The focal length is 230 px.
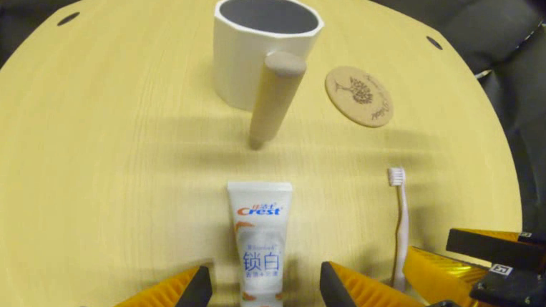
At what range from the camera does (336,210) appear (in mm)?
184

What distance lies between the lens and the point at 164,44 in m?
0.215

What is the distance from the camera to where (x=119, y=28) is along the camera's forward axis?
0.708ft

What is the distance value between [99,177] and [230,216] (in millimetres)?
118

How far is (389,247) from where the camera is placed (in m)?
0.181

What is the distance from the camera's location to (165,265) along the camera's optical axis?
13.8 centimetres

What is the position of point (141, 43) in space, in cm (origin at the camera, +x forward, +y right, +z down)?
(21.0, -15.2, -15.5)

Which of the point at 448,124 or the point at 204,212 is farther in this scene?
the point at 448,124

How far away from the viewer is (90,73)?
18.2 centimetres

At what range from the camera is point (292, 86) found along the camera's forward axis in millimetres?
118

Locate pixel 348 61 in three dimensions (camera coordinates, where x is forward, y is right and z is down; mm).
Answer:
(261, 96, -135)

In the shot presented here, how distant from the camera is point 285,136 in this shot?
0.656 feet

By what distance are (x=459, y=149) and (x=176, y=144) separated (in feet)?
1.208

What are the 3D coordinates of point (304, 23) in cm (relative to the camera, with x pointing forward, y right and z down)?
(15.7, 2.6, -12.0)

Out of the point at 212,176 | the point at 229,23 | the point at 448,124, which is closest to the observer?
the point at 229,23

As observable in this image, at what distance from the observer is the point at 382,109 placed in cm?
23.9

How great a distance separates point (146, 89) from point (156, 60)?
0.045 metres

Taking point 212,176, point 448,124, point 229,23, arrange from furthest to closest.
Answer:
point 448,124, point 212,176, point 229,23

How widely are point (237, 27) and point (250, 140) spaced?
0.105 metres

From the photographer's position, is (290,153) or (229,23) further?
(290,153)

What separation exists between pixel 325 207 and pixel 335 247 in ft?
0.134

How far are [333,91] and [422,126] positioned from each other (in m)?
0.137
